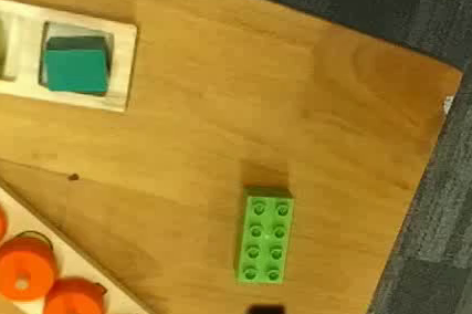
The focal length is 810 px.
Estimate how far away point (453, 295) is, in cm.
167.7
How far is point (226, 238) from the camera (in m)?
0.56
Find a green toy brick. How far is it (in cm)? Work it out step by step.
Position in the image: (263, 250)
Edge pixels: (258, 282), (271, 189)
Size in the image = √((271 - 258)² + (282 - 189)²) = 94 px
True size ≈ 6.6 cm
Distance from the camera = focal length · true size / size in the image = 810 · 6.6 / 94 = 56.9 cm
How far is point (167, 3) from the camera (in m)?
0.49
